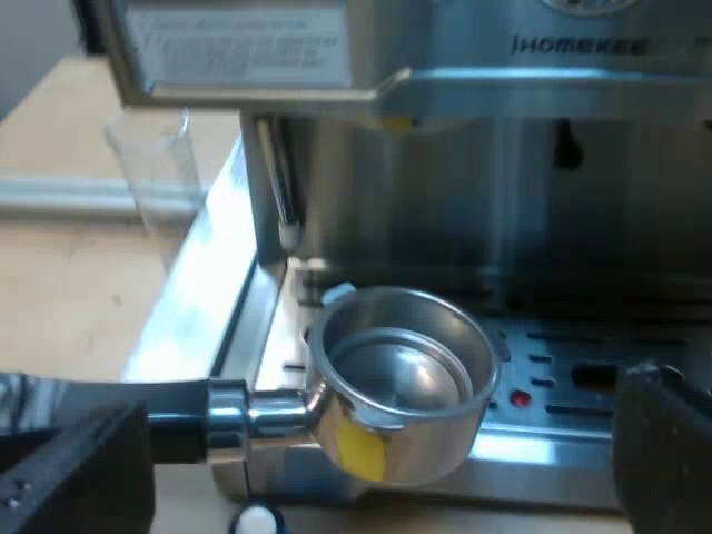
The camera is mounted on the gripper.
range delta the espresso machine at (477,168) minus the spot at (15,376):
0.16m
depth reading for the metal holder at (401,384):
0.23m
the spot at (230,375) camera distance:
0.37m
